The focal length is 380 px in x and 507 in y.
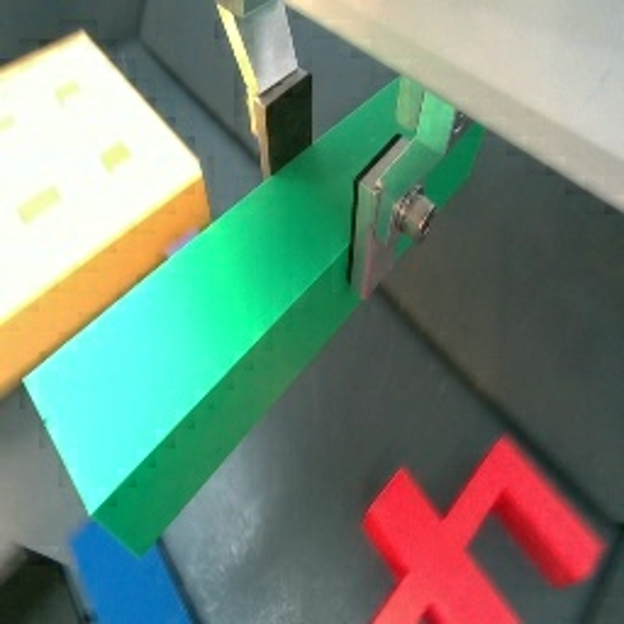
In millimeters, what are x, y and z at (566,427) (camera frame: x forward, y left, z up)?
(258, -179, -60)

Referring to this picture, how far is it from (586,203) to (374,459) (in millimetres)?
191

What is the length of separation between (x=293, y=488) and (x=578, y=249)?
227 millimetres

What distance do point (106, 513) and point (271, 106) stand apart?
115mm

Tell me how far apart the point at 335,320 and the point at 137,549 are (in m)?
0.09

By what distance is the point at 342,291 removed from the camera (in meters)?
0.15

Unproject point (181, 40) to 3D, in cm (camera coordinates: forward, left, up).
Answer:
(46.1, 15.1, 24.9)

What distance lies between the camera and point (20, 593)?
21.0 centimetres

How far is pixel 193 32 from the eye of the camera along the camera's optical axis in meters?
0.45

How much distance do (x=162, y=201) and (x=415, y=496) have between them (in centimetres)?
25.1

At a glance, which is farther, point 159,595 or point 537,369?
point 537,369

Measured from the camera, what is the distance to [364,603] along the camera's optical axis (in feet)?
0.76

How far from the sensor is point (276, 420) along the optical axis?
283mm

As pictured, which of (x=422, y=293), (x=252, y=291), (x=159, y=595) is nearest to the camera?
(x=252, y=291)

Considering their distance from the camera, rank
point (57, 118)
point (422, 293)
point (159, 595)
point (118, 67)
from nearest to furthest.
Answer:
1. point (159, 595)
2. point (422, 293)
3. point (57, 118)
4. point (118, 67)

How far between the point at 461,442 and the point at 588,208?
145mm

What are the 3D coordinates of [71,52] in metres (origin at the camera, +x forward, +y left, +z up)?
(0.401, 0.248, 0.207)

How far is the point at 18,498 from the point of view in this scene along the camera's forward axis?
25.6 centimetres

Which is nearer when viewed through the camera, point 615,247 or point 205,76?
point 615,247

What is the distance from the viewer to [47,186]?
314 mm

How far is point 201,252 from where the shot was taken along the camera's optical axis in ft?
0.45

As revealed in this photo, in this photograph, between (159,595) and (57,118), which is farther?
(57,118)

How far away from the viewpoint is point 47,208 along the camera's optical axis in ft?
0.99
